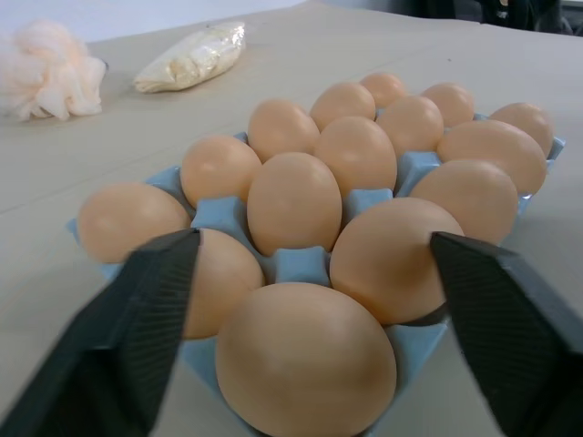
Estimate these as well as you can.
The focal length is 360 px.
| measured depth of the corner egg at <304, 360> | 3.3in |
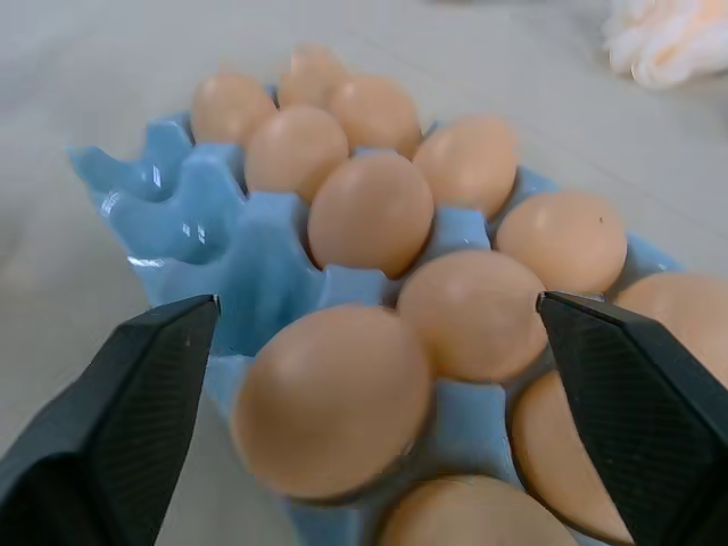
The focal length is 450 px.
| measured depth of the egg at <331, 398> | 3.8in |
